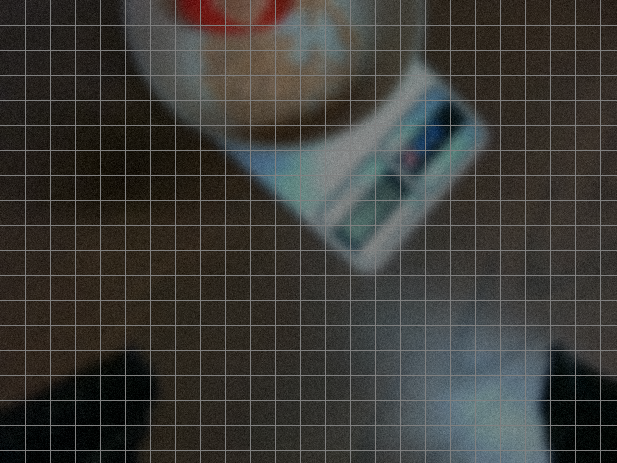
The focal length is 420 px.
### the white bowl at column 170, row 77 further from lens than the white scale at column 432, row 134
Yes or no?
No.

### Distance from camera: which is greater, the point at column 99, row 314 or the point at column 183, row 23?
The point at column 99, row 314 is the farther one.

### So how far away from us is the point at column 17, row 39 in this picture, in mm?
The depth is 345 mm.

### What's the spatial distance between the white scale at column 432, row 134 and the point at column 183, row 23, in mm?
I get 191 mm.

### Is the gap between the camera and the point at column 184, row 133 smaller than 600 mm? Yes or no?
Yes.

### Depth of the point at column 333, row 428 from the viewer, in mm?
It's 320 mm away.

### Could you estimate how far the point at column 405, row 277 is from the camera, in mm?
Roughly 327 mm.

